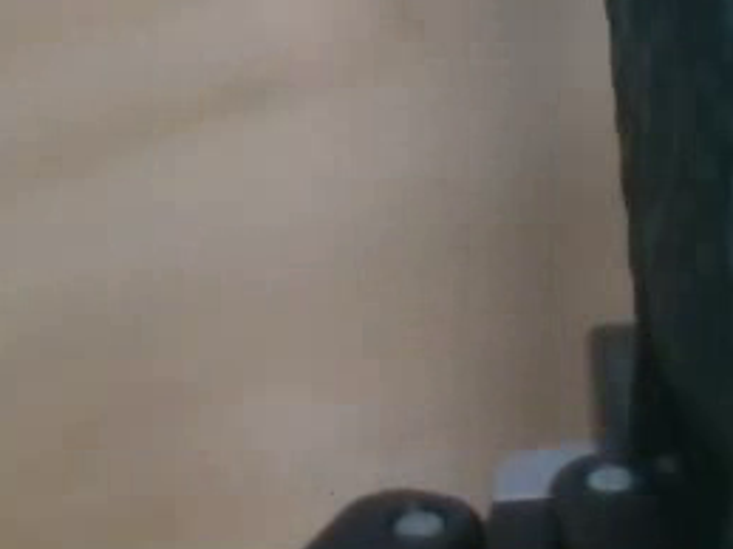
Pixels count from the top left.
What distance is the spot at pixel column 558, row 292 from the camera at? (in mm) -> The spot at pixel column 558, row 292 sits about 311 millimeters away.
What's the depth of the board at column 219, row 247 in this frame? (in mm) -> Its depth is about 325 millimeters.
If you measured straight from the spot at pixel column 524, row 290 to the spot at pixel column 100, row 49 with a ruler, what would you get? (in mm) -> It's about 97 millimeters.
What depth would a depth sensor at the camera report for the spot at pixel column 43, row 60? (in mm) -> The spot at pixel column 43, row 60 sits about 339 millimeters away.
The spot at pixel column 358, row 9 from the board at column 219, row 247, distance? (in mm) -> Roughly 53 millimeters.
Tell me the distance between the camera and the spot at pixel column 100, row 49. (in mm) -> Close to 337 millimeters.
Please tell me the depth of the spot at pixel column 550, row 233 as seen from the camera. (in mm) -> Maybe 313 millimeters.
